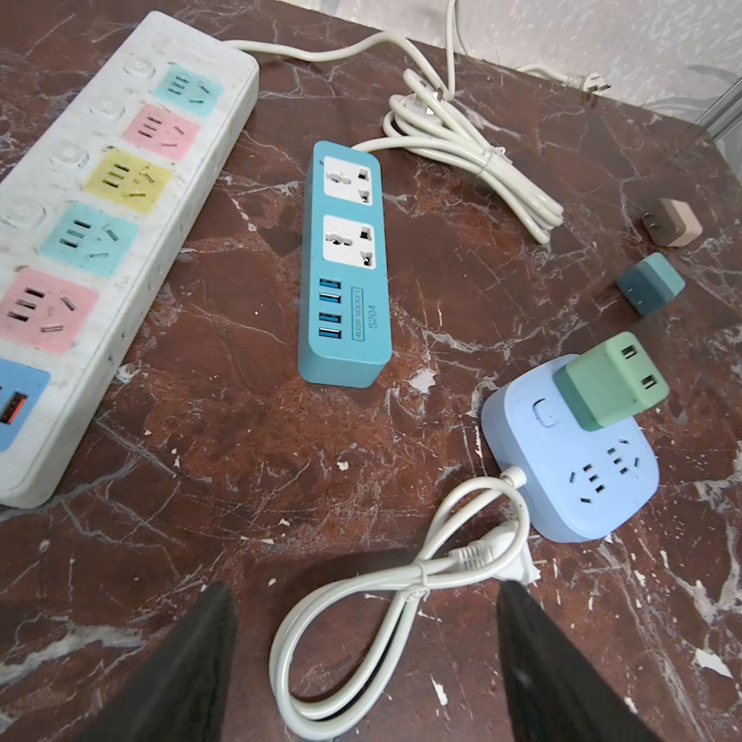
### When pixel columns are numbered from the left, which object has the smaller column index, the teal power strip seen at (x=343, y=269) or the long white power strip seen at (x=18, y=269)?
the long white power strip

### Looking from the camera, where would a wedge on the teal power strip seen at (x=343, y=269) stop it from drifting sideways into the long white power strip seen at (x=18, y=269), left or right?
left

